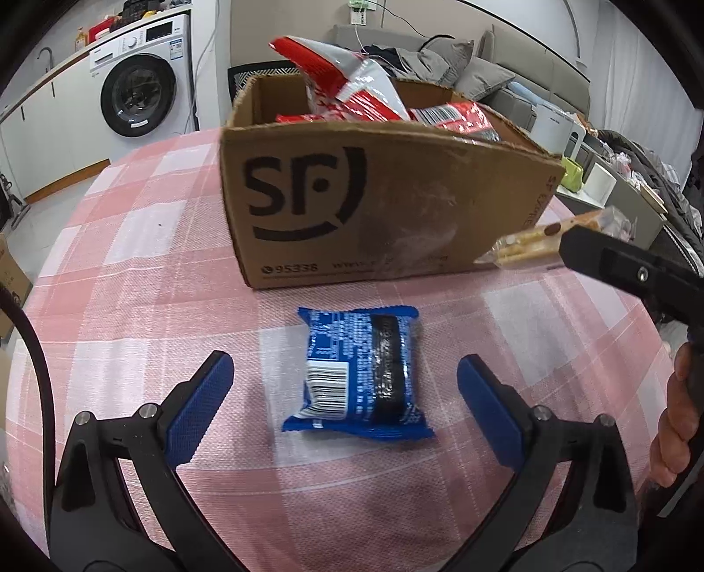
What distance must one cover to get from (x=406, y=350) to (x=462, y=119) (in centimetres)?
14.7

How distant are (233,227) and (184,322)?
0.078 meters

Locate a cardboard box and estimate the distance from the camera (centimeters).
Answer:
[383, 211], 13.1 centimeters

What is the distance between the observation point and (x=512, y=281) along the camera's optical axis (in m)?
0.198

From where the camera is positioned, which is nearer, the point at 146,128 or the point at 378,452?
the point at 378,452

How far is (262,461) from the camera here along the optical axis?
4.19 inches

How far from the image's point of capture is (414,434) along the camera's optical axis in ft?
0.362

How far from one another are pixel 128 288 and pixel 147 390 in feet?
0.288

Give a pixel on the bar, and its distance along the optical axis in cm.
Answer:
(541,240), 10.4 cm

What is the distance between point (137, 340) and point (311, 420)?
0.127 meters

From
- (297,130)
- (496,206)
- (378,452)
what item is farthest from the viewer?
(496,206)

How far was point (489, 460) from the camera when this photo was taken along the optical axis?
0.110 metres

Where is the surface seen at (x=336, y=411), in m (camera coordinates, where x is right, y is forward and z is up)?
(-0.003, 0.105, -0.057)

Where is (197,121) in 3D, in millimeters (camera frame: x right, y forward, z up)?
(-827, 1183, 871)

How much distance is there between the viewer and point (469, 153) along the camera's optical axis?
4.30 inches

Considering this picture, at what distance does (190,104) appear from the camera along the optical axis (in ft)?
3.521

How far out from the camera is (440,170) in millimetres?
115

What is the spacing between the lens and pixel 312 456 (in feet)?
0.365

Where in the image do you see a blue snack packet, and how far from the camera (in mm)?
[359, 374], 115 mm

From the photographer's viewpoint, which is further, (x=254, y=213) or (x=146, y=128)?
(x=146, y=128)
